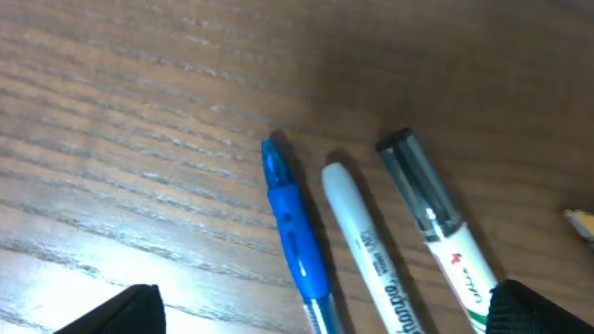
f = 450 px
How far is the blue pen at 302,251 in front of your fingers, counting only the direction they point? 0.055 m
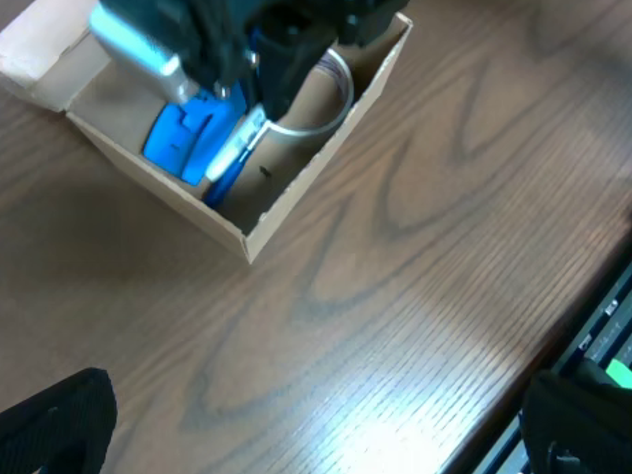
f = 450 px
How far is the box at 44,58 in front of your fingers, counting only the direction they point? 0.323 m
